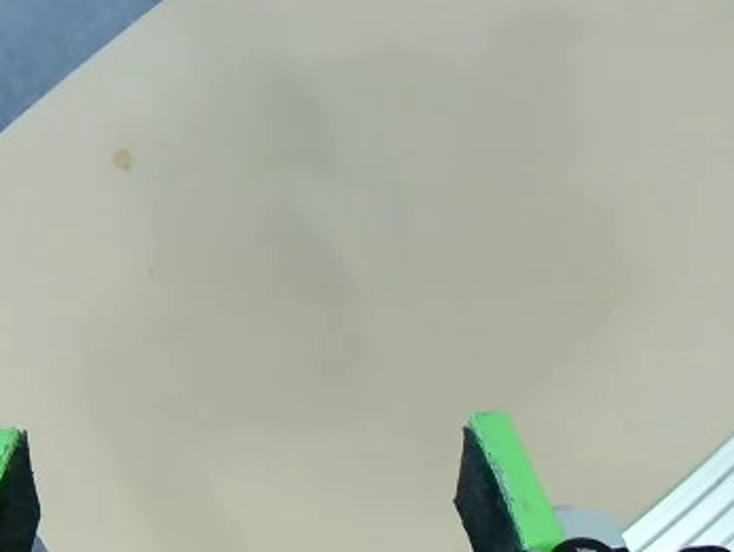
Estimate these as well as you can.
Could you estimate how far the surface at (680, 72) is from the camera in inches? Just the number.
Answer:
24.0
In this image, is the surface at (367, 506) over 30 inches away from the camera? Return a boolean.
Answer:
false
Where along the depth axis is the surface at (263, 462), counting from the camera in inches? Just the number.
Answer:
23.9
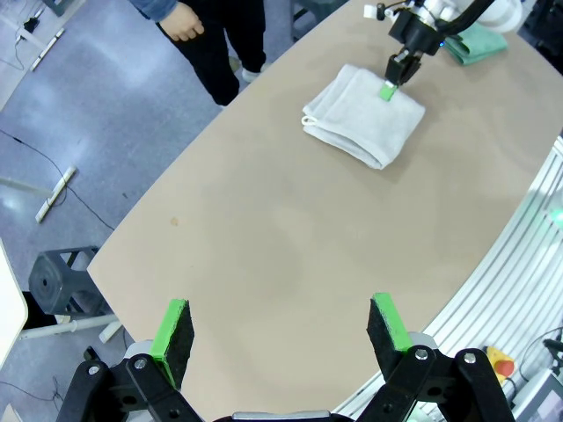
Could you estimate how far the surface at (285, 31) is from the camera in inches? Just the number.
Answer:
66.1
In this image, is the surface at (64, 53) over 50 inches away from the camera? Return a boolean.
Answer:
true
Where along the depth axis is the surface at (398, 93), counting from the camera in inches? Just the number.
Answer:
23.0
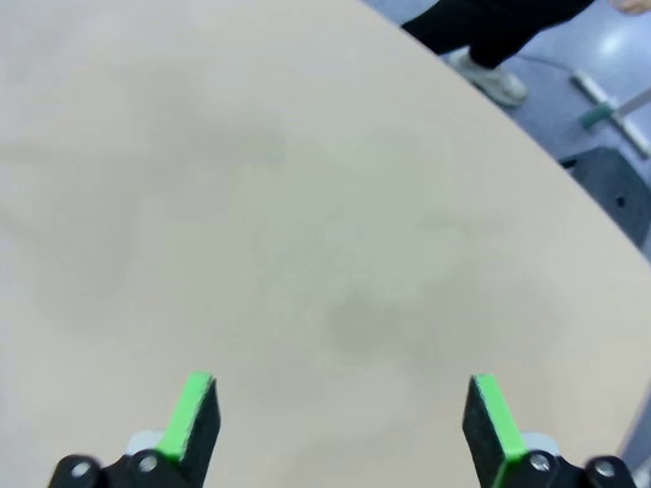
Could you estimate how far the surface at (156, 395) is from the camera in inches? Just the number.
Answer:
12.8
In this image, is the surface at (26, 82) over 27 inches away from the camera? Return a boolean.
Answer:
false
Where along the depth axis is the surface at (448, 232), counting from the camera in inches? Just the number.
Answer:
15.3
